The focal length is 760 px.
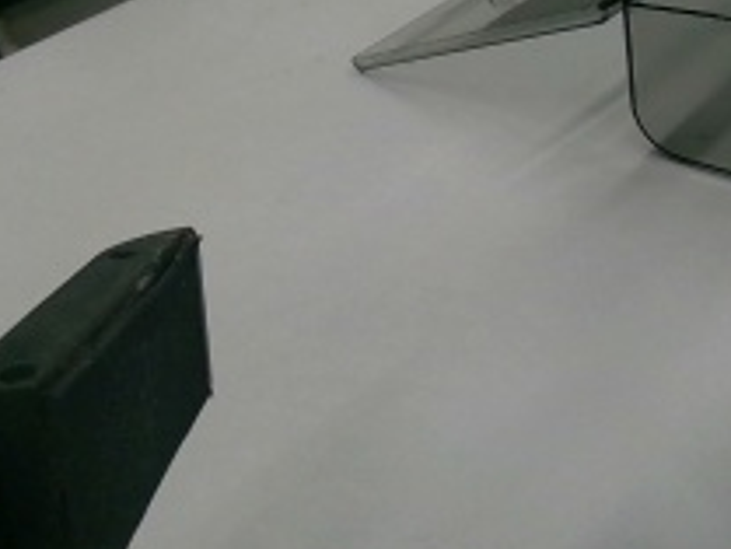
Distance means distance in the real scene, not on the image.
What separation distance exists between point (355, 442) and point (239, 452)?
2.5cm

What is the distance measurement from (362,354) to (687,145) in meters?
0.10

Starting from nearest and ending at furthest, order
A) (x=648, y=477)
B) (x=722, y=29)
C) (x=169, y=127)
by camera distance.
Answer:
(x=648, y=477) < (x=722, y=29) < (x=169, y=127)

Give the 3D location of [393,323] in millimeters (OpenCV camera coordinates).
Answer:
(7, 12, 184)

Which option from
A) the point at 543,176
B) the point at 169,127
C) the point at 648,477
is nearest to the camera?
the point at 648,477

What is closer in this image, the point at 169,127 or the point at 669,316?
the point at 669,316

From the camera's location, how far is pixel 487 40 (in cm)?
23.1

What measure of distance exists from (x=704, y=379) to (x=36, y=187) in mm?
234

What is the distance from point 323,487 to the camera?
155 mm

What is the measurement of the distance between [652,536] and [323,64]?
225 mm

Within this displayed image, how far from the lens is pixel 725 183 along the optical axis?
0.19 m

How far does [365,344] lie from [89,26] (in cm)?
30.7

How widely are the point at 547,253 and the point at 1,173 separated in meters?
0.22

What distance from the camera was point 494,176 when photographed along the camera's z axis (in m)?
0.22

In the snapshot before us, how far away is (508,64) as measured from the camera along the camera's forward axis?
0.873 ft

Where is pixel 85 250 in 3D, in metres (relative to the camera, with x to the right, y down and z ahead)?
(-0.086, -0.008, 0.242)

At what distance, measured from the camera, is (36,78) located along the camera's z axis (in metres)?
0.37

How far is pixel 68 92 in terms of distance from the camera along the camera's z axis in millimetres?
343

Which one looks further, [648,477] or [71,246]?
[71,246]

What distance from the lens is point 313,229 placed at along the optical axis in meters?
0.22

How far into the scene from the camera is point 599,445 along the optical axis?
0.14 m

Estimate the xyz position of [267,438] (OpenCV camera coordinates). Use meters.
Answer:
(-0.021, 0.035, 0.168)

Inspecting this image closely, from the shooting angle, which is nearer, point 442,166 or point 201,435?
point 201,435
